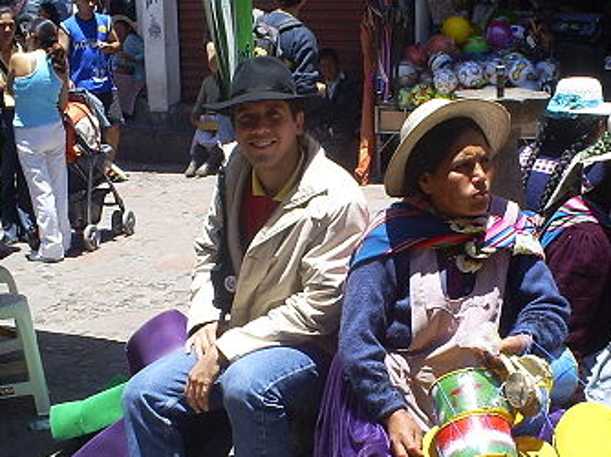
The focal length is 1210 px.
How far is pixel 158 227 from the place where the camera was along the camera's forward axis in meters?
10.2

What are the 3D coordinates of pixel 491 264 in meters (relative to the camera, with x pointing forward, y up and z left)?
(3.36, -0.10, -0.52)

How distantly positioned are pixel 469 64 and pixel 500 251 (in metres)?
7.44

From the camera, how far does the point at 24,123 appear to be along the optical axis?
8.77 meters

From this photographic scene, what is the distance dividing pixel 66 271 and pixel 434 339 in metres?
5.86

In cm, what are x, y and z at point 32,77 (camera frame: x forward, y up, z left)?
(862, 106, 193)

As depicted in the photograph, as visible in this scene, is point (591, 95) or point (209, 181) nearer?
point (591, 95)

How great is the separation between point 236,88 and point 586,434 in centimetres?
157

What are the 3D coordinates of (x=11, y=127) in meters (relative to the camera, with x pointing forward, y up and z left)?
(9.04, 0.75, 2.17)

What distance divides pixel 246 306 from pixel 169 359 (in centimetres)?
31

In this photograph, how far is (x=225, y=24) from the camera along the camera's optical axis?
6.69 m

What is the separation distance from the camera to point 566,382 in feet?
10.8

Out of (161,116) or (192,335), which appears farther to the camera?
(161,116)

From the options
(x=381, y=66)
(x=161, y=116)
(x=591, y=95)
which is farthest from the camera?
(x=161, y=116)

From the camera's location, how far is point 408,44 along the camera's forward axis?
11.7m

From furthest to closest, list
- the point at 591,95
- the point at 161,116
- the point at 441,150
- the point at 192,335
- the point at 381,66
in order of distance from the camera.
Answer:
the point at 161,116, the point at 381,66, the point at 591,95, the point at 192,335, the point at 441,150

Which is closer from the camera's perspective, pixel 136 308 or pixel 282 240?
pixel 282 240

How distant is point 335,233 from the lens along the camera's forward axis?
375 centimetres

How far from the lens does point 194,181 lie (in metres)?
12.2

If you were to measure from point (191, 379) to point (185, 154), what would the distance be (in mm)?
9717

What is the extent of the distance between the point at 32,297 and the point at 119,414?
138 inches

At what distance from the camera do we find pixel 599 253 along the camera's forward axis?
3.39m

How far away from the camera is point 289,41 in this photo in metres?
8.97
